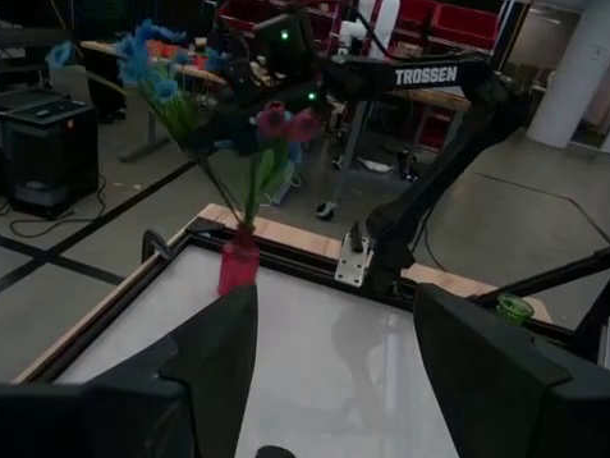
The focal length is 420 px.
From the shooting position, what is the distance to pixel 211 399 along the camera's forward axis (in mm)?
69

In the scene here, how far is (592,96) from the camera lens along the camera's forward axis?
5.16 metres

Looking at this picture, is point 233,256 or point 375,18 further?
point 375,18

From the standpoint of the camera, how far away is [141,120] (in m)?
3.98

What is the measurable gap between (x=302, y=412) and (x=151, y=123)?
340.2 cm

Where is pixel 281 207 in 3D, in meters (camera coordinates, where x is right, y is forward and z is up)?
(-0.166, 2.968, 0.150)

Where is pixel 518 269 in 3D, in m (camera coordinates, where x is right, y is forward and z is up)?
(1.441, 2.789, -0.272)

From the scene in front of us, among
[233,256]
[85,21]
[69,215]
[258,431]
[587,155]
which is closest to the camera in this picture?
[258,431]

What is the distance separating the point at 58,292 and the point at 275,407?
1.63 m

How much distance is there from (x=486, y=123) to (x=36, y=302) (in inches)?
71.57

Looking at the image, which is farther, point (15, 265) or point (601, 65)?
point (601, 65)

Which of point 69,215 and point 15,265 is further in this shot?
point 69,215

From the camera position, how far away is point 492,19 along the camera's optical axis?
3.49 meters

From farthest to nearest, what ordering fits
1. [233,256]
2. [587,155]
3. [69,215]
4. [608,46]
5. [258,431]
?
[587,155] → [608,46] → [69,215] → [233,256] → [258,431]

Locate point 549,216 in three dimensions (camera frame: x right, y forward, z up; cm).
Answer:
(226.5, 383.1, 11.2)

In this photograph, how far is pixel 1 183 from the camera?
90.97 inches

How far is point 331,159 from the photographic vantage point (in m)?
4.13

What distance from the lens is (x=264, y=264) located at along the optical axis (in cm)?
77.9

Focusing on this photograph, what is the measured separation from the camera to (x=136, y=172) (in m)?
3.02

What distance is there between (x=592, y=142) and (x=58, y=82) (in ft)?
20.89

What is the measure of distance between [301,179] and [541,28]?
3.88 metres

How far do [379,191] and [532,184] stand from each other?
2135 millimetres

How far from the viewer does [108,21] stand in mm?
3439
